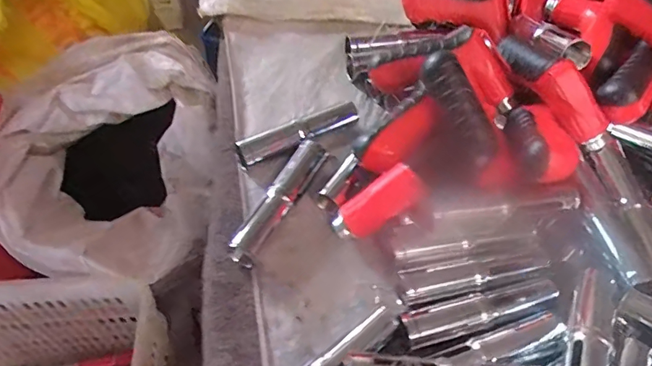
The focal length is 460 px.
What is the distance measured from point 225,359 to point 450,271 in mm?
180

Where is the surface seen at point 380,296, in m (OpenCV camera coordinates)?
(0.043, 0.090, 0.360)

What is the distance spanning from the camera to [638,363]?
29.9 centimetres

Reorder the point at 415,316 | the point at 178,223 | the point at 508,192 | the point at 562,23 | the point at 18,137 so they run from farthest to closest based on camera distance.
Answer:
the point at 18,137
the point at 178,223
the point at 562,23
the point at 508,192
the point at 415,316

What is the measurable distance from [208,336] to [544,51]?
0.411m

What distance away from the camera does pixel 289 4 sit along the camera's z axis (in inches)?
23.62

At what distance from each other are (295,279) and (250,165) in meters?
0.115

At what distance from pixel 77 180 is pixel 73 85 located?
0.153m

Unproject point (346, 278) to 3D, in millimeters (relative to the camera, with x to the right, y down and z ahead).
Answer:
(16, 77, 369)

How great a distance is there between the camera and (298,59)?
1.714ft

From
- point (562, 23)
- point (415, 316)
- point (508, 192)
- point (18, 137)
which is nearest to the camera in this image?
point (415, 316)

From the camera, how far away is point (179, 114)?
1.981 ft

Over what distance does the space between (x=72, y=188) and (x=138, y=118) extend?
0.150m

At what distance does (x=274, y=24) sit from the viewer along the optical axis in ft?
1.847

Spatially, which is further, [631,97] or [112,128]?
[112,128]

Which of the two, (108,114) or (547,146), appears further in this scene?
(108,114)

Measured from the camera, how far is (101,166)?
79.0cm

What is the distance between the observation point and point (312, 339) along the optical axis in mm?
342

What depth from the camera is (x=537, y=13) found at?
524mm

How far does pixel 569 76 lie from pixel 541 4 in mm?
190

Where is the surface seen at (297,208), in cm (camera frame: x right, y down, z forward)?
(-2.4, 2.2, 39.4)

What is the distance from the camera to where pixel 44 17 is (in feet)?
2.401

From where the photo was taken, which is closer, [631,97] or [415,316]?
[415,316]
